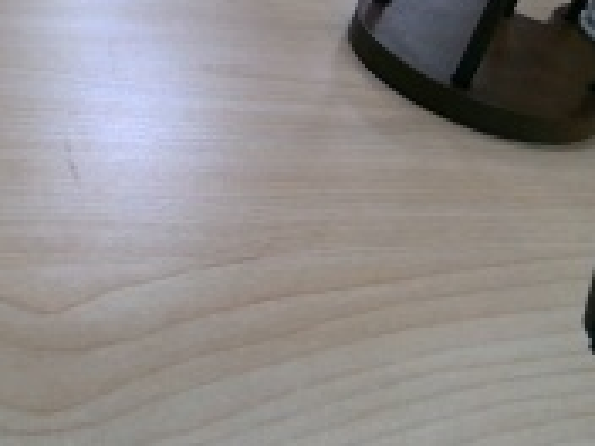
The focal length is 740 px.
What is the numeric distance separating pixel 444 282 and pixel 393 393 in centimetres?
4.6

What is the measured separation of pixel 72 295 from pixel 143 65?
0.363ft

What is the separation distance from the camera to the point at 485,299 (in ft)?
0.693

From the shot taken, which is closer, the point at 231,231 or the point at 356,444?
the point at 356,444

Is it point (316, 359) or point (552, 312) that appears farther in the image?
point (552, 312)

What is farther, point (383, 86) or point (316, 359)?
point (383, 86)

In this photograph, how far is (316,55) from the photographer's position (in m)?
0.294

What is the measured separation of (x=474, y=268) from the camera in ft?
0.723

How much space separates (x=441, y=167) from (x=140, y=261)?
0.119m

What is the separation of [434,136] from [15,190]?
0.151m

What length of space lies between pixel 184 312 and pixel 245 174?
61mm

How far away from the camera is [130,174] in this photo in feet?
0.665

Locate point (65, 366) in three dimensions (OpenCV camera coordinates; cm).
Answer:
(-4.8, 3.0, 14.9)

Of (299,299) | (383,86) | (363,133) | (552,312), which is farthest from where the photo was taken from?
(383,86)

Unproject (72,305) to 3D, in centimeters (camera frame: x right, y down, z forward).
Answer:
(-5.1, 1.9, 16.1)

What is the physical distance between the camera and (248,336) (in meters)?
0.172

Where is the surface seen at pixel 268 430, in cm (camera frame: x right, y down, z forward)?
(-0.7, 4.2, 15.5)

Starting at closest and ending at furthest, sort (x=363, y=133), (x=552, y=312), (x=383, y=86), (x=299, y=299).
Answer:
(x=299, y=299) → (x=552, y=312) → (x=363, y=133) → (x=383, y=86)

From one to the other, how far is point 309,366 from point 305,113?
0.360 ft

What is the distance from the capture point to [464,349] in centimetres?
19.3

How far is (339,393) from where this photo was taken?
169 mm

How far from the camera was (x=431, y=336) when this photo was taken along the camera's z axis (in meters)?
0.193

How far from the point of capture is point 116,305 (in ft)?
0.543
